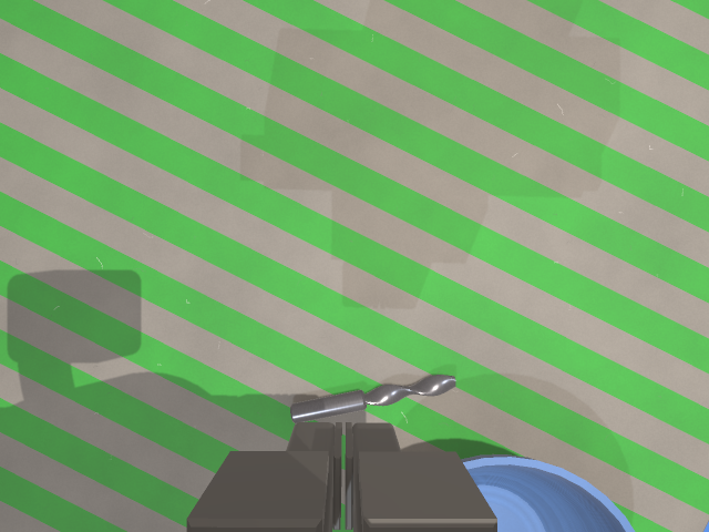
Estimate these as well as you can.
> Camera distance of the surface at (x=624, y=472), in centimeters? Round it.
It's about 24cm away.
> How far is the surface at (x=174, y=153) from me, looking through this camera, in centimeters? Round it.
Depth: 24cm.
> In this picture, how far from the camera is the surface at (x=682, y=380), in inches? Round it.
9in or so.
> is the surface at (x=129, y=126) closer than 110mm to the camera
no
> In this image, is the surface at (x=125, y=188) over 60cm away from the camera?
no
